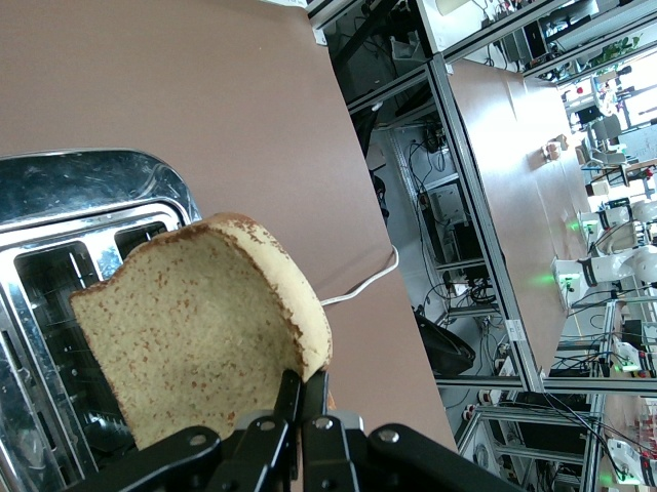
<question>Compared with the bread at x=195, y=328, is the toaster at x=72, y=241 closer to the camera?</question>
<answer>No</answer>
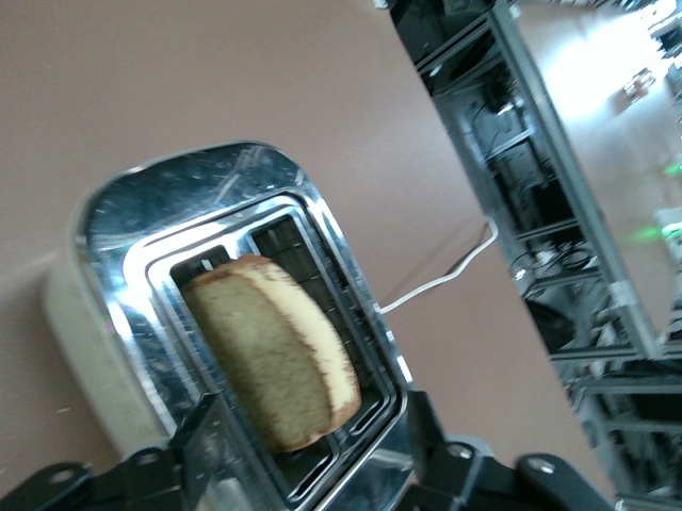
<question>Compared with point x=523, y=83, is the toaster at x=160, y=213 closer to the camera?</question>
<answer>Yes</answer>
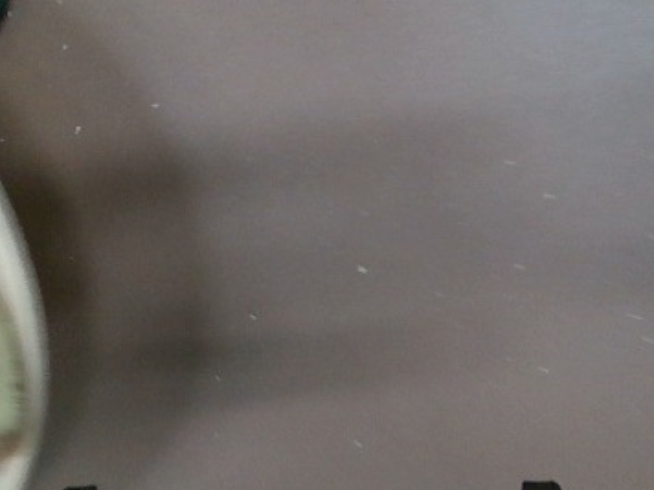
<question>Compared with point x=107, y=395, is point x=280, y=13 closer to the camera?</question>
<answer>Yes</answer>
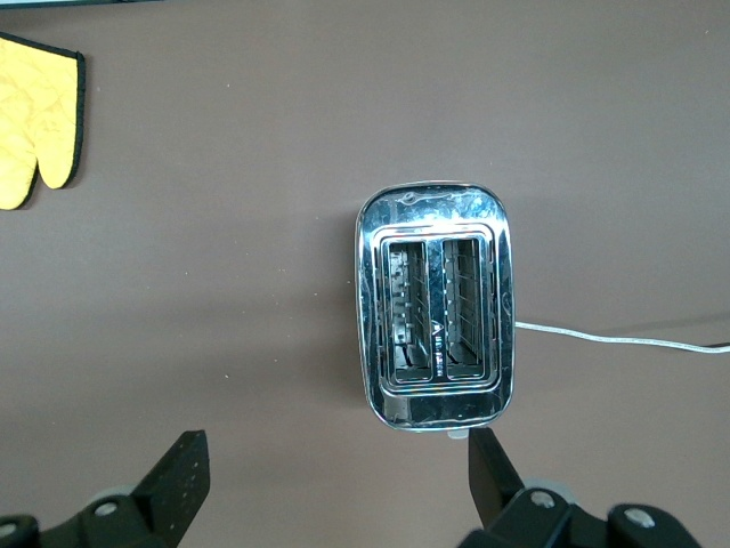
<question>Compared with the toaster at x=437, y=308, is point x=194, y=345 closer to the camera?</question>
<answer>No</answer>
